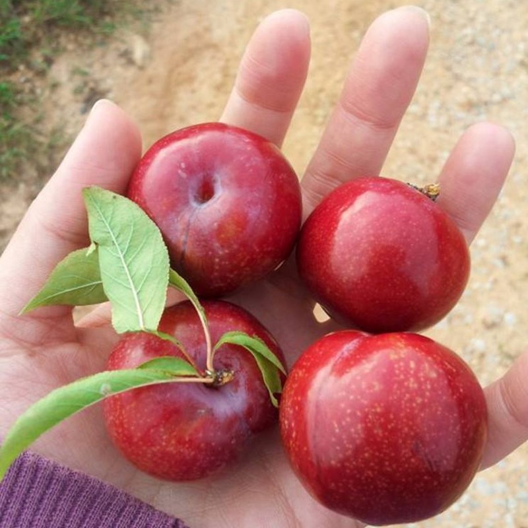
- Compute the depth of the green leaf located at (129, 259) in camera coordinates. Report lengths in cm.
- around 27.1 cm
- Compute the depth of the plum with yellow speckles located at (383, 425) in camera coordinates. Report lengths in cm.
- around 24.7 cm
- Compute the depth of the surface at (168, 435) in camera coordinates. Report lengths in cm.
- around 25.9 cm
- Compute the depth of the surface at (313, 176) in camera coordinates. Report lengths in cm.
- around 32.5 cm
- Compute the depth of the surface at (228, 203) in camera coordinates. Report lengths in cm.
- around 27.2 cm
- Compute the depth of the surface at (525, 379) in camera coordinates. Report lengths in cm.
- around 28.1 cm
